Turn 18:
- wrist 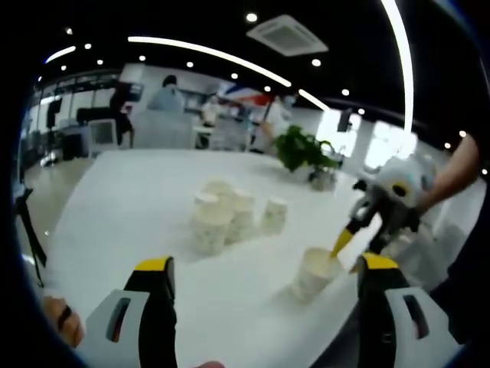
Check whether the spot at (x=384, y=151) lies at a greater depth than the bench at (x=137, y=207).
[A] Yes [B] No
A

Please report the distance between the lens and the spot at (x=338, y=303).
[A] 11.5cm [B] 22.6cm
B

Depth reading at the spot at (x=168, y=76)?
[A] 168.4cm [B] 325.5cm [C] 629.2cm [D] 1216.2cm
A

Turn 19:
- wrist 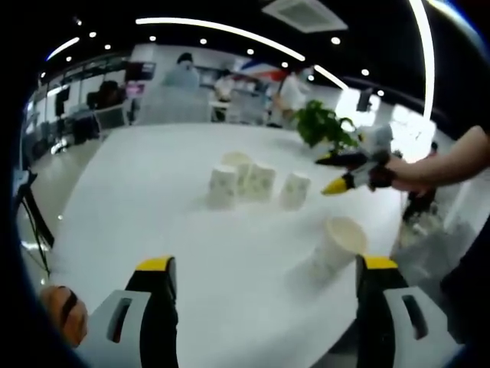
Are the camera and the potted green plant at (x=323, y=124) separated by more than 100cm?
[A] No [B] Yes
A

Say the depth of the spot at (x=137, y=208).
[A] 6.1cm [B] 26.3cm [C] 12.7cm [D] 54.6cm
B

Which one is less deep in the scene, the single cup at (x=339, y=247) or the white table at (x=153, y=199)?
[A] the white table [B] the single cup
B

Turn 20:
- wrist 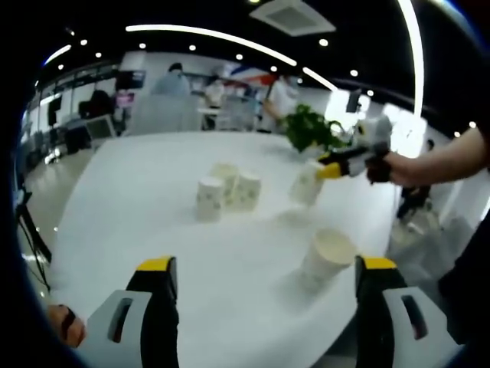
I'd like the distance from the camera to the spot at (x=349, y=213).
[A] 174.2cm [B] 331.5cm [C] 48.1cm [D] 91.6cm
C

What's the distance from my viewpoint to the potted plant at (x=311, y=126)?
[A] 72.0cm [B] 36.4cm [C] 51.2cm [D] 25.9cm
A

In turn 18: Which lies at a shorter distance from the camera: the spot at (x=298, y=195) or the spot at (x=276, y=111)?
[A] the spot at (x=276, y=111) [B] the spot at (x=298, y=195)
B

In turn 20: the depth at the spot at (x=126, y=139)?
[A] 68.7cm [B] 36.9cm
A

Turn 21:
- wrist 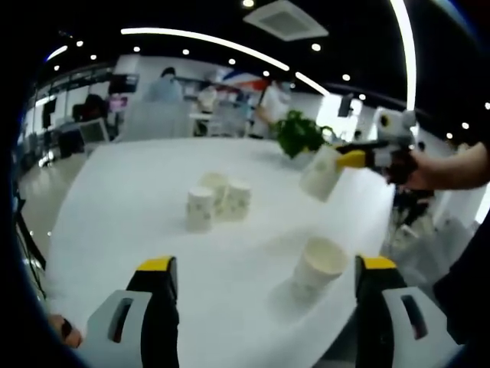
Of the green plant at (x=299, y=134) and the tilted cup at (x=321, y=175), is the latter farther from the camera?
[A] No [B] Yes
A

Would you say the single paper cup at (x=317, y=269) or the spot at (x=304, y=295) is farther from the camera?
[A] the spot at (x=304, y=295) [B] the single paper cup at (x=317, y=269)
A

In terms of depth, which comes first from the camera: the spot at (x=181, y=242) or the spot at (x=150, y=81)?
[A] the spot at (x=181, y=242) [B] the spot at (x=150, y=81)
A

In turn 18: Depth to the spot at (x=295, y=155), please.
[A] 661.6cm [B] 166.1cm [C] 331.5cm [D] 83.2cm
D

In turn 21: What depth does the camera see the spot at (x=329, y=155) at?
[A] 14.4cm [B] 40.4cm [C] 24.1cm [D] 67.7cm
C

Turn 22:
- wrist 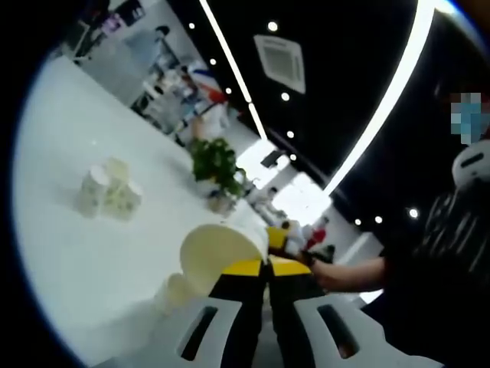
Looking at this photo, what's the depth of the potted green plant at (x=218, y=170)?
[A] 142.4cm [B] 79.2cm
B

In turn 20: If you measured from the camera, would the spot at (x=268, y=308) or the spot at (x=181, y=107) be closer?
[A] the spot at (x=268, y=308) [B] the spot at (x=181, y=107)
A

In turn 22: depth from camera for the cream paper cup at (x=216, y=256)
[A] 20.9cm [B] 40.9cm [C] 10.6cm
C

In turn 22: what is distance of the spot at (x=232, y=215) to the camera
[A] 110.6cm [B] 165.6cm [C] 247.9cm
A

